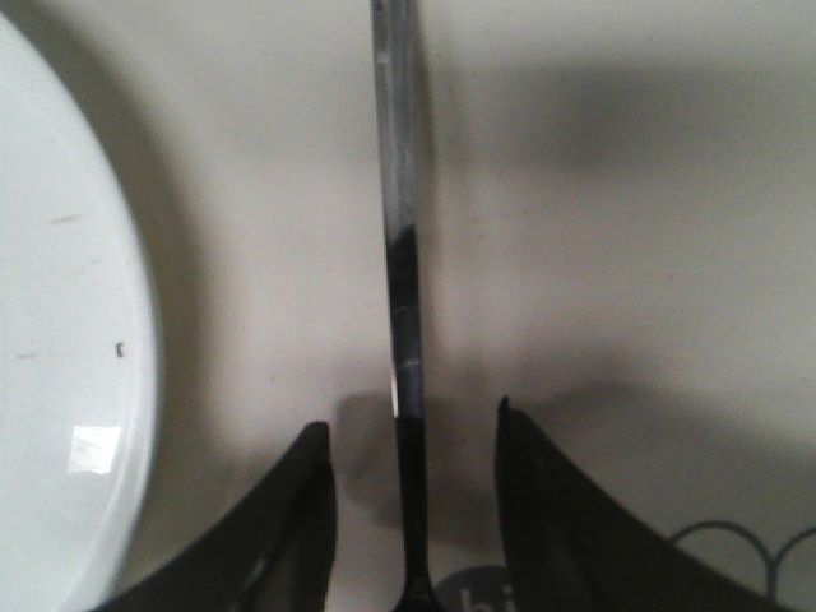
Operator: Compute the distance between the fingertips and the spoon.
Robot: About 19 millimeters
Operator: Should the gripper go up or down in the onboard camera view so it's aimed squarely at the plate at <78, 321>?
Robot: Up
Operator: From the tips of the fingers, how far forward along the approach axis is the plate at <78, 321>?
Robot: About 23 millimeters
Operator: Left of the end effector or right of it, where's the plate at <78, 321>?
Robot: Left
